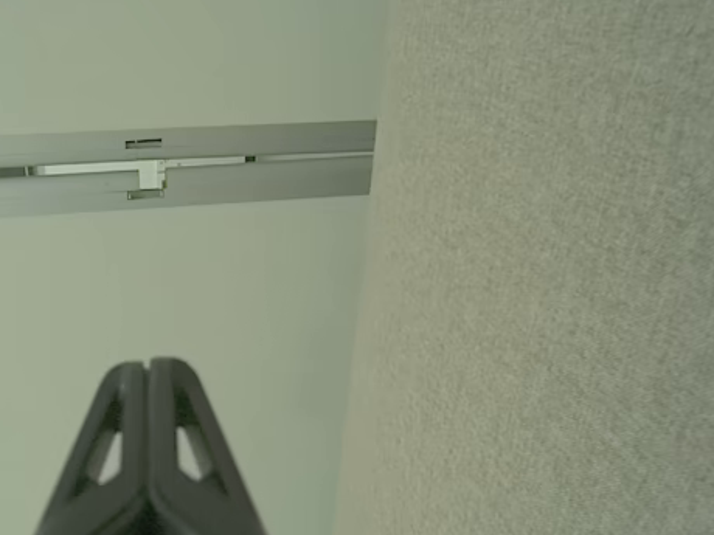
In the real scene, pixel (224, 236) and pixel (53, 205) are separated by 16.6 cm, point to point.
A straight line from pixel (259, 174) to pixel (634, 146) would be 52.7 cm long.
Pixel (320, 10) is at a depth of 70.3 cm.
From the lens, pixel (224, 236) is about 73.6 cm away.
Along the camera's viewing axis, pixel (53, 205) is 67.7 cm out.
